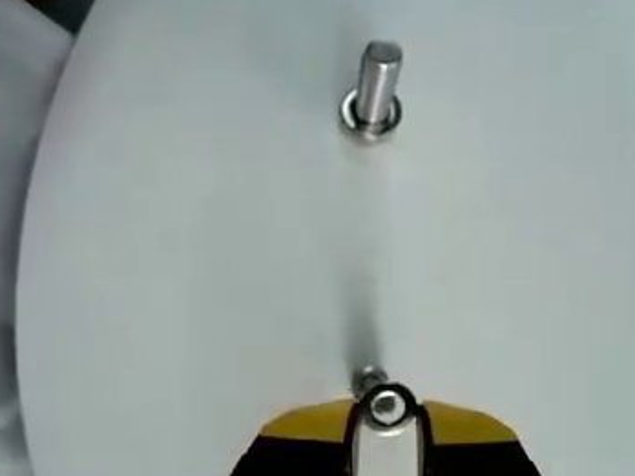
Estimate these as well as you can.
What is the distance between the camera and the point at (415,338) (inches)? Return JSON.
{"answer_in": 7.6}
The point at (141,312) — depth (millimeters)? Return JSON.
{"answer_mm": 202}
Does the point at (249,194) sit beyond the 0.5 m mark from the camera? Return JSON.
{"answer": false}
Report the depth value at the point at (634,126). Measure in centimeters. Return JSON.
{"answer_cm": 22.6}
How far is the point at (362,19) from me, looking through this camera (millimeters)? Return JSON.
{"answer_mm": 252}
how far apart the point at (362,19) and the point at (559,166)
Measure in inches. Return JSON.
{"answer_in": 6.9}
